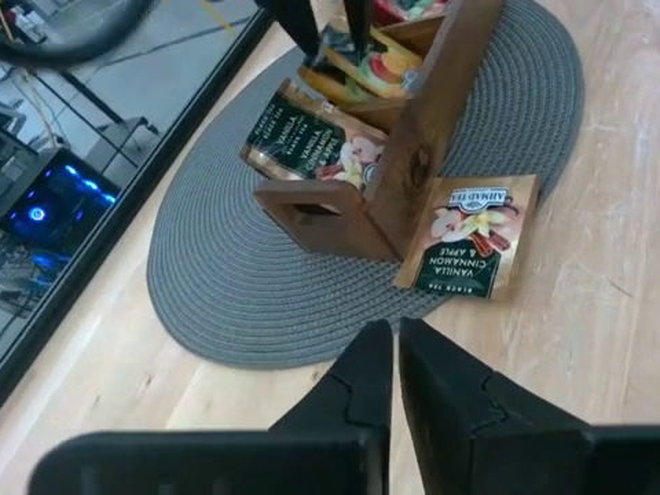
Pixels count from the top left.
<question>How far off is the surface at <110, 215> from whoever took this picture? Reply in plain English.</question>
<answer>It's 454 millimeters away.</answer>
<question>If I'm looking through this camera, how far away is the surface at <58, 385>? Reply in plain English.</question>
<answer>About 361 millimeters from the camera.</answer>
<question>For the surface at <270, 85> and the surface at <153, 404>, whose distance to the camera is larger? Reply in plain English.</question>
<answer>The surface at <270, 85>, by depth.</answer>
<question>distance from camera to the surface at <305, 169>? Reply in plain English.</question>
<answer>Around 265 millimeters.</answer>
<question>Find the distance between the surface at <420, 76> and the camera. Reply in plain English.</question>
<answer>Somewhere near 264 millimeters.</answer>
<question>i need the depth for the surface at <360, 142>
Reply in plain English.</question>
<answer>The depth is 273 millimeters.</answer>
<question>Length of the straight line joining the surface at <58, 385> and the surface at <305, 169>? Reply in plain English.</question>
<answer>roughly 273 millimeters</answer>
